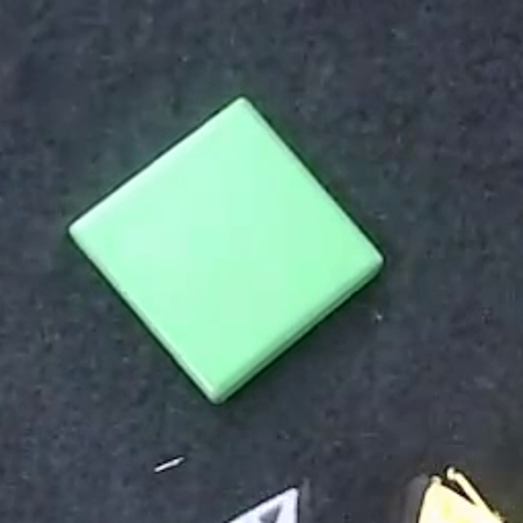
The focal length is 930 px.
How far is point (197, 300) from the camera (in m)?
0.138
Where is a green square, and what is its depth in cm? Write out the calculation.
Location: (224, 247)
Edge pixels: (154, 161), (302, 335)
Apparent size = sqrt((302 - 154)^2 + (335 - 161)^2) = 228 px
Real size: about 3.4 cm
Distance from the camera = focal length * real size / apparent size = 930 * 3.4 / 228 = 13.9 cm
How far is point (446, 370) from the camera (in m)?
0.148
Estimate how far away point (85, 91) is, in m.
0.148
